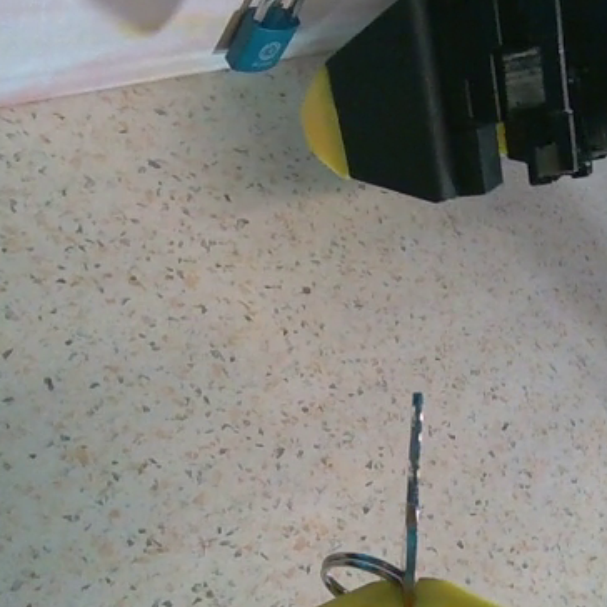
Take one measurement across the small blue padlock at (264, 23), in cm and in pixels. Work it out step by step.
Actual size ≈ 2.1 cm
Edges: (244, 13), (292, 37)
Size in the image = sqrt((292 - 244)^2 + (37 - 13)^2) = 54 px
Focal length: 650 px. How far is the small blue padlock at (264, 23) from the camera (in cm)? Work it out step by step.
Depth = focal length * actual size / size in the image = 650 * 2.1 / 54 = 25.3 cm
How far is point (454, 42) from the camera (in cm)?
18.8
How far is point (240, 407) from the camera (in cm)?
23.0
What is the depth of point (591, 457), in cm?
33.1
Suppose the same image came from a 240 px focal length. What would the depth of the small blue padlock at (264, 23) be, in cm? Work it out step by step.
Depth = focal length * actual size / size in the image = 240 * 2.1 / 54 = 9.3 cm
